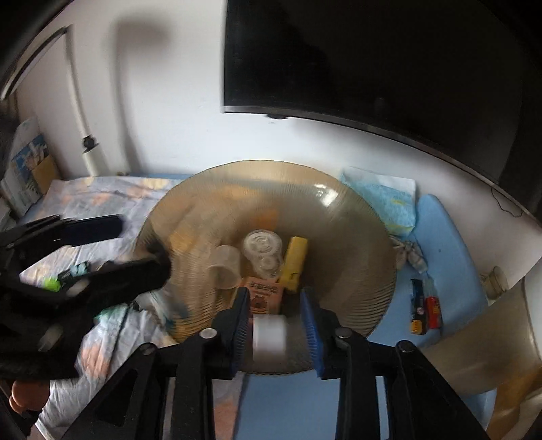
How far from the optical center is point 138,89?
25.3 centimetres

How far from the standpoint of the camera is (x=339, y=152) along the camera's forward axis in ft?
1.02

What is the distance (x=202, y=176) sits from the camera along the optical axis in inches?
10.19

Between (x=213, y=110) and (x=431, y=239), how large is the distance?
41.3 centimetres

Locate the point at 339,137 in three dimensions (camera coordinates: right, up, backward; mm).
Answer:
(106, 162, -293)

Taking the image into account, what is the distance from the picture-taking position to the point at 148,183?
340mm

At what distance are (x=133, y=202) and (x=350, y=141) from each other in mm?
398

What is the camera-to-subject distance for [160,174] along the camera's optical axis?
0.40 meters

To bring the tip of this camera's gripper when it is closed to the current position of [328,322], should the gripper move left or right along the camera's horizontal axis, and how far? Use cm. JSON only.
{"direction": "right", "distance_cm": 2.4}

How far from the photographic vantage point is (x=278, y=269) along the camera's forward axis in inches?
9.69

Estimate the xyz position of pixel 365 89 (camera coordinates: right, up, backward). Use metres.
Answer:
(0.094, 0.153, -0.156)

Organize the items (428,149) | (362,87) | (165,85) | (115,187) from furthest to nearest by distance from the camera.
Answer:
1. (115,187)
2. (165,85)
3. (428,149)
4. (362,87)

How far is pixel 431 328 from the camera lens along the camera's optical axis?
0.20 metres

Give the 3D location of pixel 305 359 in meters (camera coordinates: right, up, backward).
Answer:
(0.022, -0.083, -0.127)

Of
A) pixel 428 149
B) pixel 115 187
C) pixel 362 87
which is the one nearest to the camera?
pixel 362 87

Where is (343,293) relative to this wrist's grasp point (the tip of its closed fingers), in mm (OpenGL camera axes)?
(70, -19, -70)

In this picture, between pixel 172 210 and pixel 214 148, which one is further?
pixel 214 148

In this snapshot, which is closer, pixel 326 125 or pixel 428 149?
pixel 428 149

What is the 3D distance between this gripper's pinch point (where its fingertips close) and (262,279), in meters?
0.11

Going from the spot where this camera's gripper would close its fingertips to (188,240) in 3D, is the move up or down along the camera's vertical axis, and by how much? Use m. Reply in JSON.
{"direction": "up", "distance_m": 0.034}

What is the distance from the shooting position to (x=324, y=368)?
0.07 m

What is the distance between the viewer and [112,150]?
0.36 metres

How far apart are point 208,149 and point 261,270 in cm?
25.2

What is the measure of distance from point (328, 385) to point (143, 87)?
0.53m

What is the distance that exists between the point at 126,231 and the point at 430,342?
1.571ft

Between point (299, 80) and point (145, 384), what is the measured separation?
24.8 centimetres

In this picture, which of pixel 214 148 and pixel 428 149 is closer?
pixel 428 149
